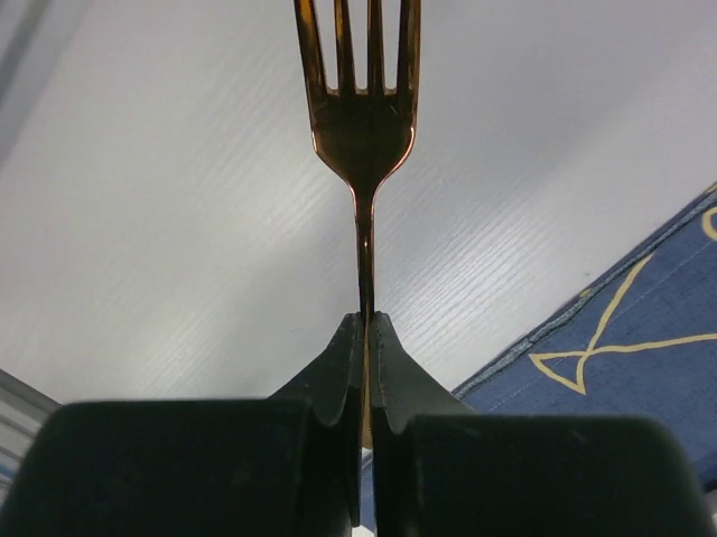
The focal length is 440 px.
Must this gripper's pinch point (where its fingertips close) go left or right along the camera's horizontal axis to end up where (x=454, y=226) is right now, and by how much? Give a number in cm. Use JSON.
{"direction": "right", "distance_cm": 4.6}

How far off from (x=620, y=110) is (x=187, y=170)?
0.210 meters

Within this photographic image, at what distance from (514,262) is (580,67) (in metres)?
0.097

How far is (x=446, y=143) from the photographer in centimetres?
21.0

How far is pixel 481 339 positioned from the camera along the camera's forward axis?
25.7 cm

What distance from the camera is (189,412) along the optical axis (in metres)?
0.034

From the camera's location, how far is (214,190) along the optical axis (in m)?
0.227

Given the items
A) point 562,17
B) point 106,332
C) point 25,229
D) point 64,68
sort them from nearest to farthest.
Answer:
point 562,17 → point 64,68 → point 25,229 → point 106,332

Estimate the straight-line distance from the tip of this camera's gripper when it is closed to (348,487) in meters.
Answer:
0.087

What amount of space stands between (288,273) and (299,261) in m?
0.010

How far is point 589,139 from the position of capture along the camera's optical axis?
205mm

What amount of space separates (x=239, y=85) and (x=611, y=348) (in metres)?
0.247

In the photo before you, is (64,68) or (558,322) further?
(558,322)

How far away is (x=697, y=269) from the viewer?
0.751ft

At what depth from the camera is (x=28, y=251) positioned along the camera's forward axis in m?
0.248

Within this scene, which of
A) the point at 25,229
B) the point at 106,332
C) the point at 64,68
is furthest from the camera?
the point at 106,332

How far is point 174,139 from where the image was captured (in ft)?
0.709

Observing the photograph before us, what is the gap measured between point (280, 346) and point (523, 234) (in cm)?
15.4

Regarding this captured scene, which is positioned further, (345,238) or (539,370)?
(539,370)

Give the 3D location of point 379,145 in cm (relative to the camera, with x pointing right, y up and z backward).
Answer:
(0.4, 3.3, -11.8)

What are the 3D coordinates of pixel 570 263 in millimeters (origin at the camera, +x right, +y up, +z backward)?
(110, 3, -233)

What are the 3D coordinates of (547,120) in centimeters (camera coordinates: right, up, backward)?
(8.5, 6.9, -20.2)

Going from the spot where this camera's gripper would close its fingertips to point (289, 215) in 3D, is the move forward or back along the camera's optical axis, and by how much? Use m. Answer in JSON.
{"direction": "forward", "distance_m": 0.080}

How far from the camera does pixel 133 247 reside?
243mm

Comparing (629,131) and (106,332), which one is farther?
(106,332)

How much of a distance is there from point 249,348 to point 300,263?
69mm

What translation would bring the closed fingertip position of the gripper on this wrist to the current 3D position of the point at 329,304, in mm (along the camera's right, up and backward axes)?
(-21, -1, -103)
